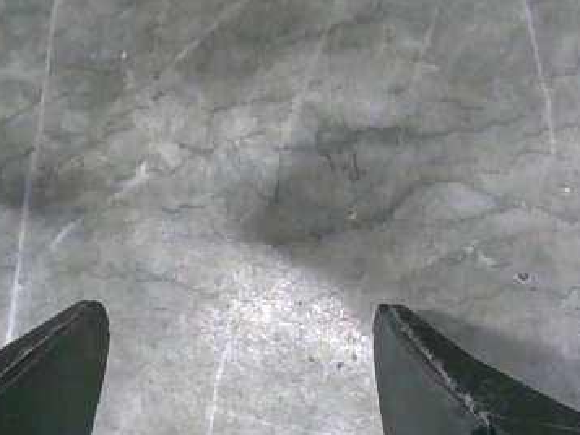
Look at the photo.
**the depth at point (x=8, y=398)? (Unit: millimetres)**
94

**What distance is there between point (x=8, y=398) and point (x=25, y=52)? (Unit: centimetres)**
12.6

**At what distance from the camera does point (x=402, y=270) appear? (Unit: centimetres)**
15.3

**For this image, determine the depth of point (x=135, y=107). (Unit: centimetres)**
17.8

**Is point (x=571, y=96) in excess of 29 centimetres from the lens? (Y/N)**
N

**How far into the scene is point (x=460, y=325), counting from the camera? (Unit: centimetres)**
15.0

